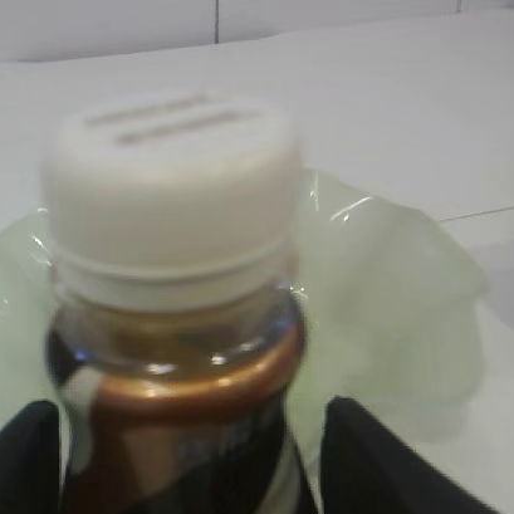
- How much should the claw move across and up or down to aim at the bottle near (x=174, y=346)?
A. 0.3 centimetres to the left, 3.8 centimetres up
B. 0.3 centimetres to the left, 3.8 centimetres down
- A
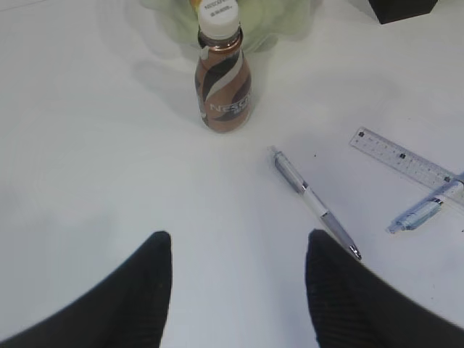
- How much should the claw move across and up or down to aim at the bottle near (x=222, y=76)?
A. 1.3 centimetres to the left, 3.0 centimetres up
B. 1.3 centimetres to the left, 3.0 centimetres down
- A
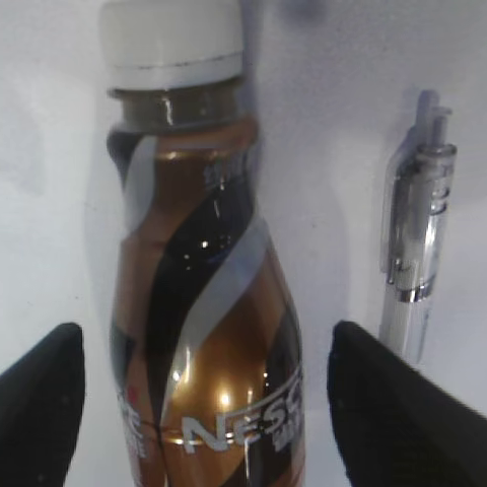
- How much should the claw move across and up or down to aim at the white cap near (x=162, y=45)?
A. 1.0 centimetres to the left, 7.1 centimetres down
B. 1.0 centimetres to the left, 7.1 centimetres up
- B
